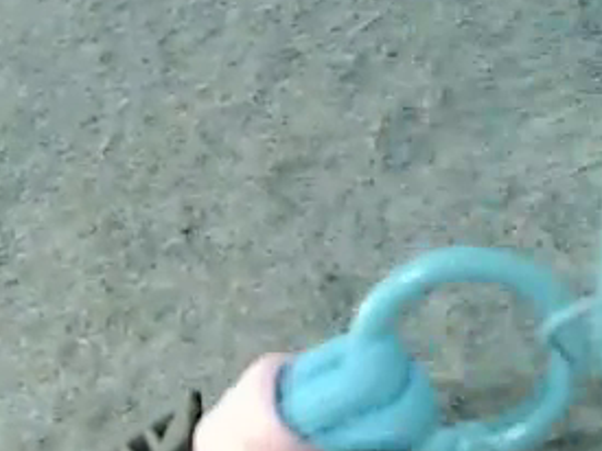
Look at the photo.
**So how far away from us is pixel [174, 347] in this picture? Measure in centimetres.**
22.8 cm

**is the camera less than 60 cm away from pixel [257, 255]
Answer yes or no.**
yes

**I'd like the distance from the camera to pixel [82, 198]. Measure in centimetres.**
26.7 cm

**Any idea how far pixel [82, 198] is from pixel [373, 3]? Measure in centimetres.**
9.6 cm

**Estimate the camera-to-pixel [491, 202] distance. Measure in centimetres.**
22.2 cm

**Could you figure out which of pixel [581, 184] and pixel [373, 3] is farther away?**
pixel [373, 3]

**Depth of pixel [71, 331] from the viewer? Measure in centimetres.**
24.1 cm

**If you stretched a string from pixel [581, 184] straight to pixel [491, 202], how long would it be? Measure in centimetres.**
2.0 cm

